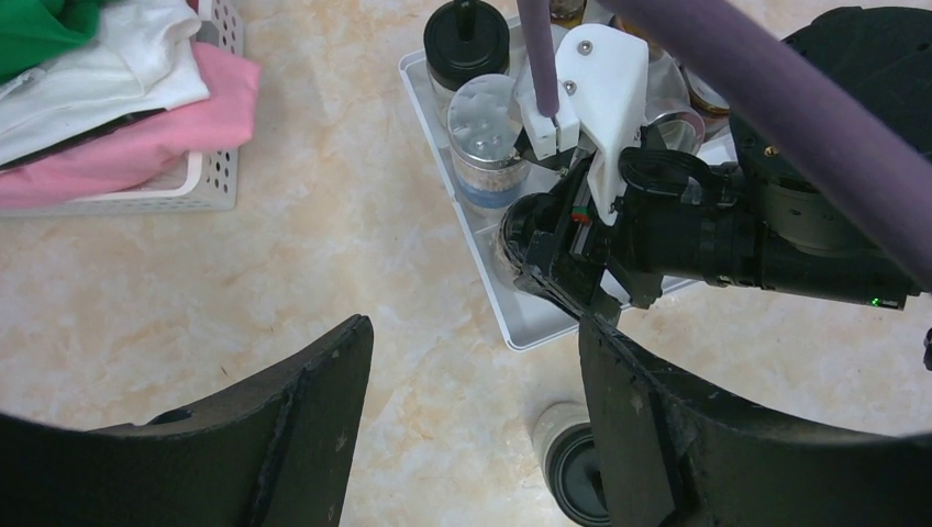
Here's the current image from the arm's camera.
In the direction the gripper is pointing, how far off is the white perforated basket at pixel 208,180? No need to be exact. Say it as you would aloud.
Two hundred twenty-five millimetres.

If you want to line up with the white perforated basket at pixel 208,180, is it a left or a right move?
Left.

